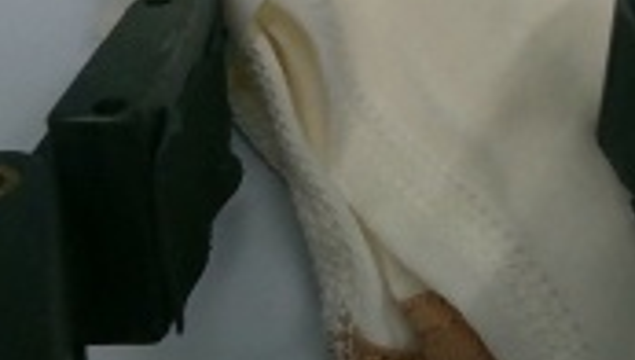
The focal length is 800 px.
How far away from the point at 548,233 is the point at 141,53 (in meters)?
0.050

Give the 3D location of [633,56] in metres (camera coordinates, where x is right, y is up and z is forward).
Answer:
(0.034, 0.013, 0.083)

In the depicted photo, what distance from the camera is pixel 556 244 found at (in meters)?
0.091

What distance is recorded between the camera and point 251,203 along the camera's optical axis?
0.350 feet

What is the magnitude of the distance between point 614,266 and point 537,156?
1.6 centimetres

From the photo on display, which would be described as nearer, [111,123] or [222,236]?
[111,123]

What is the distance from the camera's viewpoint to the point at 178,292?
79mm

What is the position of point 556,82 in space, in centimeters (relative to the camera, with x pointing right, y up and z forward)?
(3.3, 1.3, 10.6)

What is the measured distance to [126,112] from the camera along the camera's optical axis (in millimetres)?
71

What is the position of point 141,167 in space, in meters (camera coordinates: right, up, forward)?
(-0.015, 0.001, 0.071)

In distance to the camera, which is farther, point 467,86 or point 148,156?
point 467,86

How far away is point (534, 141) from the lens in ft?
0.331

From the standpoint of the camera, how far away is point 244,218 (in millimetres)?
106

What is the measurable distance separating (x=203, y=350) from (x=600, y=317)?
48 mm

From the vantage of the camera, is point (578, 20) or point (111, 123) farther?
point (578, 20)

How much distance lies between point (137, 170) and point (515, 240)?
4.7 centimetres

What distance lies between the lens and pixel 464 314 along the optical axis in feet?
0.306

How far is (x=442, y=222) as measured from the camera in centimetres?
9.8

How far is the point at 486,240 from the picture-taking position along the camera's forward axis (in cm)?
9.6
